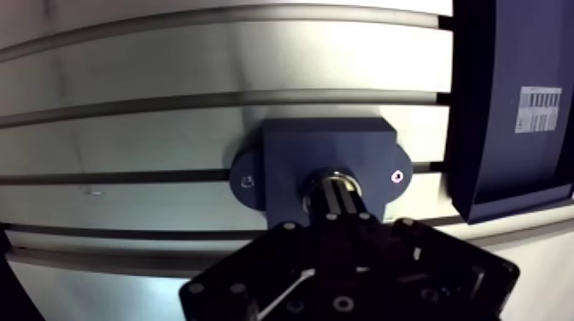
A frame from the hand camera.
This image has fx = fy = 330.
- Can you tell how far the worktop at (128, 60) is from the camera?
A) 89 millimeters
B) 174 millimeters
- B
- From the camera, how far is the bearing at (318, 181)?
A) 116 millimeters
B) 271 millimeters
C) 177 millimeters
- C
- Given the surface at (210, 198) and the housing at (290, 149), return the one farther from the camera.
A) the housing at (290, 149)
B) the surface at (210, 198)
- B
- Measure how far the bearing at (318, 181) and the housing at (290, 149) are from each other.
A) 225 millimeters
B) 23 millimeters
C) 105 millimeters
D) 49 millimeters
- B
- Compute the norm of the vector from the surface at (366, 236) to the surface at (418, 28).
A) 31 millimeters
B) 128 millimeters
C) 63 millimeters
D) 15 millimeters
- B
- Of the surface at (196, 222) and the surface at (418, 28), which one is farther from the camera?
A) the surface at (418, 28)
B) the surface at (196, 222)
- B
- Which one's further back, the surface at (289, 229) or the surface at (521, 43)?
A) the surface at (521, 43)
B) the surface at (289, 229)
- A
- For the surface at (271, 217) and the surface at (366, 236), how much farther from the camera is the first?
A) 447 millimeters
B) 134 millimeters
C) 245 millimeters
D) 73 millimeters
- D
